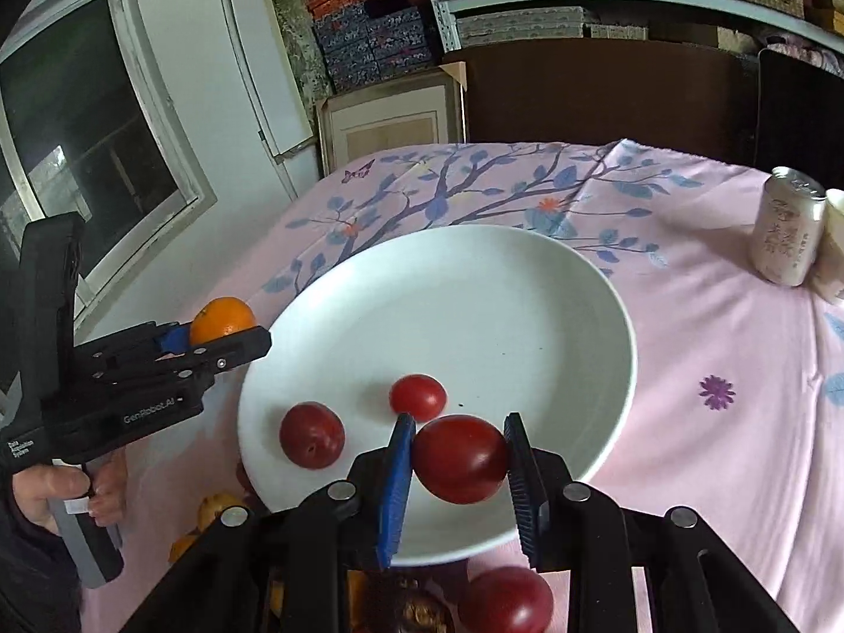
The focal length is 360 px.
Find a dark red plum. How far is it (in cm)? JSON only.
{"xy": [461, 458], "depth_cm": 10.3}
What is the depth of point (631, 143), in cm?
42.8
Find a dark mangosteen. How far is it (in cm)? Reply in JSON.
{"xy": [409, 620], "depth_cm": 11.3}
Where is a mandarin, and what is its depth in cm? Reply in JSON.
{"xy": [220, 317], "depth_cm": 17.7}
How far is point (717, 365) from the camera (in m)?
0.193
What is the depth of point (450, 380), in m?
0.227
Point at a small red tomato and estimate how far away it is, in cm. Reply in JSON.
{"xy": [417, 396], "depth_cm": 19.4}
